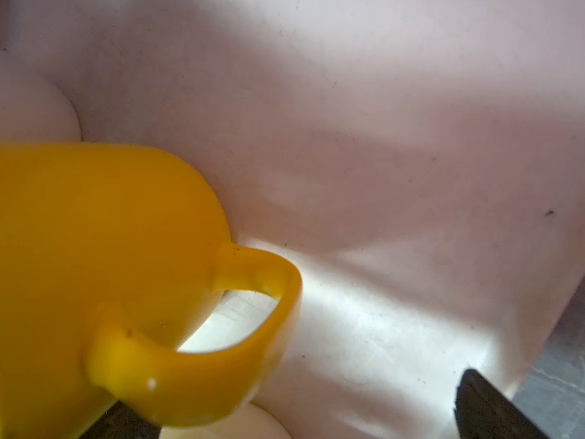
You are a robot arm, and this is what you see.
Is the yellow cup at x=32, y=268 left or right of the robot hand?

left

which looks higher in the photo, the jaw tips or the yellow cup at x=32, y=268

the yellow cup at x=32, y=268

